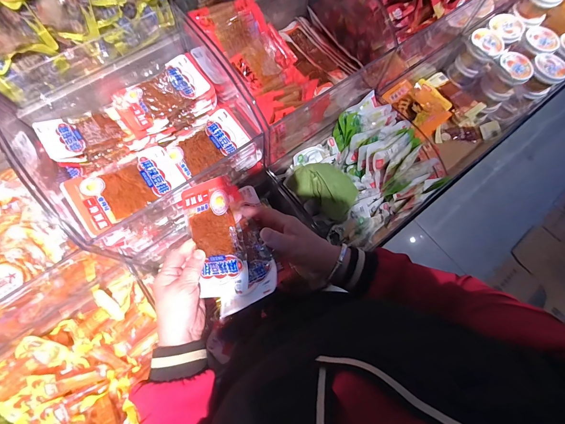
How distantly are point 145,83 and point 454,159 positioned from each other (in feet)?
2.41

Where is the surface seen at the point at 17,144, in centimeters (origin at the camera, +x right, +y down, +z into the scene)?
(-41.4, -10.5, 43.0)

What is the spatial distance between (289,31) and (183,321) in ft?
1.98

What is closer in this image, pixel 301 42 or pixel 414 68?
pixel 301 42

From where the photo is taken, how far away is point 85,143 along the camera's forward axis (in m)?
0.44

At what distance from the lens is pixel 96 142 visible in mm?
450

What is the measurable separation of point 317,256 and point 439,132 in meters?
0.58

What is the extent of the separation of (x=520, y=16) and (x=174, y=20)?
83.8 centimetres

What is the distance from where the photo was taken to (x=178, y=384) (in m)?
0.30

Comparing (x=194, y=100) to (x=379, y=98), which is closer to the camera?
(x=194, y=100)

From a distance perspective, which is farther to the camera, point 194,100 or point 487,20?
point 487,20

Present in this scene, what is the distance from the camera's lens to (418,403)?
0.18m

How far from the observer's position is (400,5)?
516mm

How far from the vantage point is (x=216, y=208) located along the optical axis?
34.4 cm

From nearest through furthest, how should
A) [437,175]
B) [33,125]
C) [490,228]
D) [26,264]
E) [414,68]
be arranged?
1. [26,264]
2. [33,125]
3. [437,175]
4. [414,68]
5. [490,228]

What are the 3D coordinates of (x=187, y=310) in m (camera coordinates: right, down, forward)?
(-0.114, 0.118, 0.330)

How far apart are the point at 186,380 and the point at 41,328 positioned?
36.5 cm

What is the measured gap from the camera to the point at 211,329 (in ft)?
1.58

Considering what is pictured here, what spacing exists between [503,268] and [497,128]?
34.33 inches

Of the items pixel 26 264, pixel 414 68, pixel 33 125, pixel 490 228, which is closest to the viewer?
pixel 26 264

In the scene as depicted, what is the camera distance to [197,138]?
46.3 centimetres

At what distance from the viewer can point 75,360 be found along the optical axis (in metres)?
0.49

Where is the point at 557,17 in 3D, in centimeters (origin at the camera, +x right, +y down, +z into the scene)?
(71.2, -50.3, 71.7)
